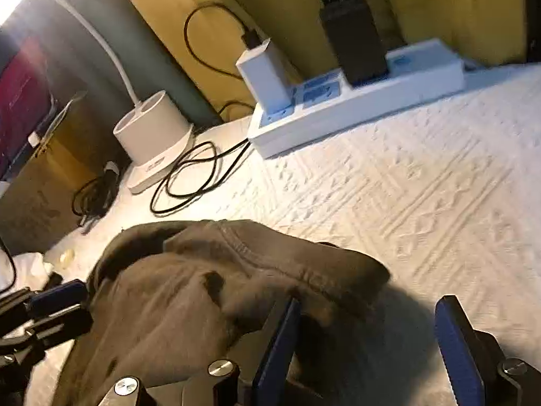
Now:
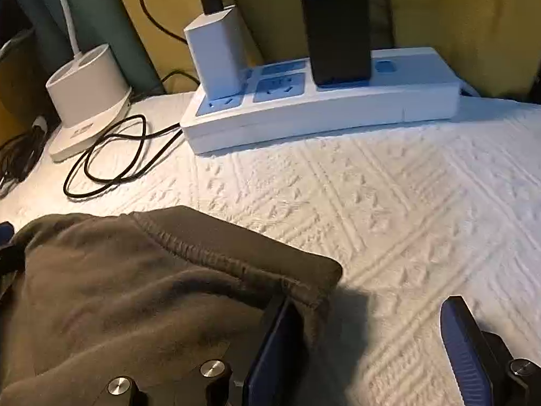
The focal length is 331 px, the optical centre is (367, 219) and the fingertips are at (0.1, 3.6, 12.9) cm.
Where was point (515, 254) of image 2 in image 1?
[522, 173]
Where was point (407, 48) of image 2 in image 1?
[416, 43]
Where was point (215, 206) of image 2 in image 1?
[287, 189]
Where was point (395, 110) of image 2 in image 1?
[414, 93]
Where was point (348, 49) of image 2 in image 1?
[366, 54]
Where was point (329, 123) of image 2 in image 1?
[366, 114]
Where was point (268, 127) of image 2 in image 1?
[319, 125]
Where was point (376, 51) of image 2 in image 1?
[391, 51]
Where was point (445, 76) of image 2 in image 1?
[449, 58]
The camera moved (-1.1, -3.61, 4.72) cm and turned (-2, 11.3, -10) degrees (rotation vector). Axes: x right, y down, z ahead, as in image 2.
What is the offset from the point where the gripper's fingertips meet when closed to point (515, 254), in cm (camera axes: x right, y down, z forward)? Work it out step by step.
Same point in image 1: (522, 173)
Lens distortion: large, but it mostly cancels out here
Corrected for the turn = (522, 173) rotated by (2, -11.3, 10) degrees = (455, 185)
Disparity in y = 185 - 254 = -69 px
Pixels from centre = 185 - 219 = -34 px
Depth = (focal length * move down - pixels from centre * move ahead) / disparity = (331 * (-3.61) - (-34) * 4.72) / (-69) = (-1194.91 - (-160.48)) / (-69) = -1034.43 / (-69) = 15.0 cm
Right of the camera: about 7.2 cm
Down from the camera: about 1.7 cm
From the fingertips = (right, down, depth) - fingertips = (7.2, 1.7, 15.0) - (0.1, 3.6, 12.9) = (7.1, -1.9, 2.1) cm
Between the fingers? no
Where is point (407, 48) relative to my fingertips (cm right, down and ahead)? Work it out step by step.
Same point in image 1: (416, 43)
Lens distortion: too large to triangulate
Depth: about 22.8 cm
Right of the camera: about 3.0 cm
Down from the camera: about -13.1 cm
From the fingertips = (right, down, depth) - fingertips = (3.0, -13.1, 22.8) - (0.1, 3.6, 12.9) = (2.9, -16.7, 9.9) cm
Between the fingers? no
